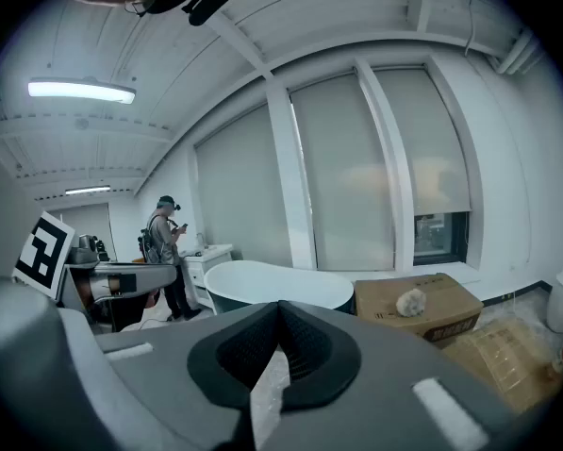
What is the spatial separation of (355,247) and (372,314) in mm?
818

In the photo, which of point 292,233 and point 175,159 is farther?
point 175,159

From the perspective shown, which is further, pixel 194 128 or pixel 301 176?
pixel 194 128

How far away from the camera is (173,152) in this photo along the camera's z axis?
222.4 cm

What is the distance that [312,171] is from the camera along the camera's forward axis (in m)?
1.433

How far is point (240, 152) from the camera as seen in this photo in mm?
1763

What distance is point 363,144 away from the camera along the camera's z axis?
46.95 inches

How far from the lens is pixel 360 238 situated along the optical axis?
1.325m

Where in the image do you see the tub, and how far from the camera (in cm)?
(278, 281), 147.6 cm

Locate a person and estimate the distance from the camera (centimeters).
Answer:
[169, 259], 135.4 centimeters

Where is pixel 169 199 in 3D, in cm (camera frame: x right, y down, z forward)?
(-134.9, -31.9, 143.3)

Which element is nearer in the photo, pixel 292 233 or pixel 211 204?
pixel 292 233

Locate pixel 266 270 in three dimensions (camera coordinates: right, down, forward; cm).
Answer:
(-16.8, 50.2, 154.1)

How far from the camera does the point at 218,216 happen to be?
2.049 meters

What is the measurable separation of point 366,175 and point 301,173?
25.13 inches

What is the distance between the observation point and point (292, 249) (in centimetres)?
144.6

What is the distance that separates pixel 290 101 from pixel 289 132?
1.818 feet

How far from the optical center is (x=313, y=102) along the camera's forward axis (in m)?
1.305

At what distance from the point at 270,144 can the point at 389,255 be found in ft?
5.883
